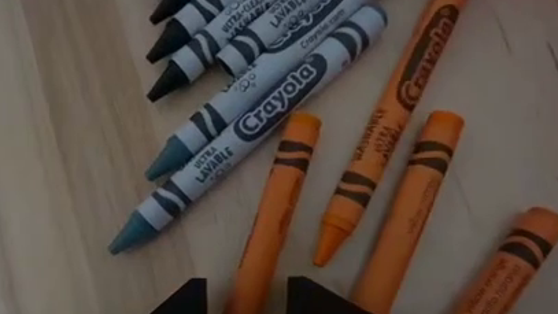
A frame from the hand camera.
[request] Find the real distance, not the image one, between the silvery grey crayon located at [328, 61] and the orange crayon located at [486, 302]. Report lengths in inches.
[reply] That's roughly 2.6 inches.
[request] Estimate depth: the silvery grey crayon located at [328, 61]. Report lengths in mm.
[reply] It's 106 millimeters away.
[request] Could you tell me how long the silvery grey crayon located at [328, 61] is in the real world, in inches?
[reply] around 3.5 inches
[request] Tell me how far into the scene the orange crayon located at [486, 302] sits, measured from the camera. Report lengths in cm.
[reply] I'd estimate 9.6 centimeters.
